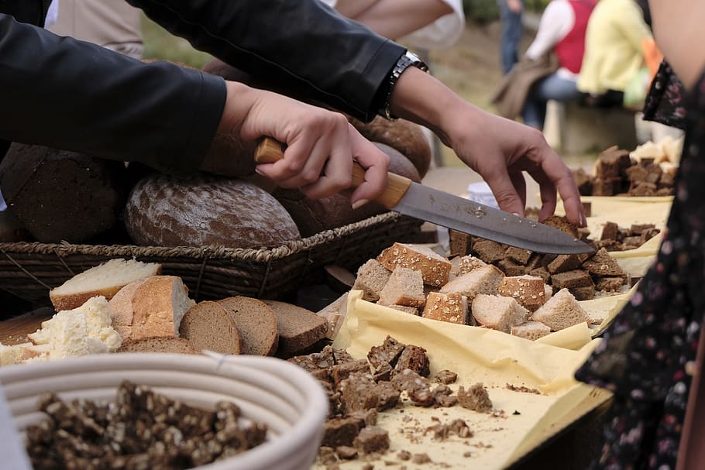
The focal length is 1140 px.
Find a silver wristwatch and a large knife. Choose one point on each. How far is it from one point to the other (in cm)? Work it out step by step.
Silver wristwatch: at (397, 74), depth ~ 110.8 cm
Large knife: at (452, 211), depth ~ 104.1 cm
Offset in the image plane ~ 14.3 cm
Depth offset = 110.8 - 104.1 = 6.7 cm
Distance = sqrt(offset in the image plane**2 + depth offset**2) = sqrt(14.3**2 + 6.7**2) = 15.8 cm
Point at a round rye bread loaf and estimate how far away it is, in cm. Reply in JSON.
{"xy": [205, 214], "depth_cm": 104.8}
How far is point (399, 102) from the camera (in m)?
1.121
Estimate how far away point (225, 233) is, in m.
1.037
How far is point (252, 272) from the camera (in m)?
1.008
